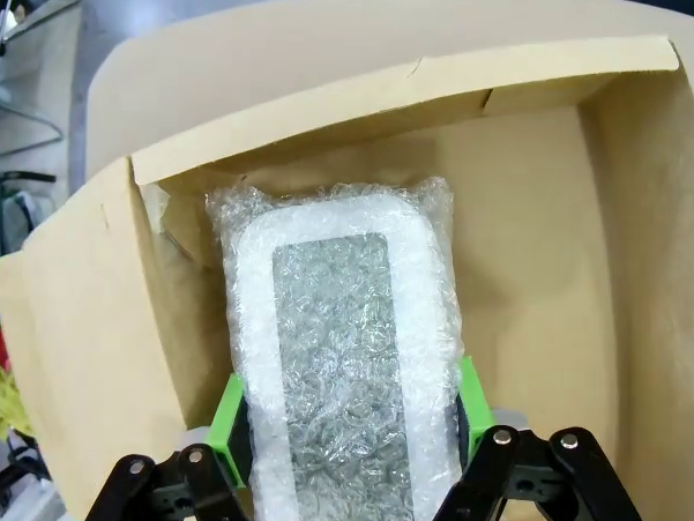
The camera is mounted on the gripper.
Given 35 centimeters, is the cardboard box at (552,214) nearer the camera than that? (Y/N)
Y.
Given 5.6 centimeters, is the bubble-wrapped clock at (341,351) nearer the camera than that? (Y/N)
N.
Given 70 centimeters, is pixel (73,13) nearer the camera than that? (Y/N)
N.
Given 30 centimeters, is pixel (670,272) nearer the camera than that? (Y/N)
Y.
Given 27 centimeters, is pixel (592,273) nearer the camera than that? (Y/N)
Y.
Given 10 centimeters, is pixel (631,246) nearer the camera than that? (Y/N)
N.
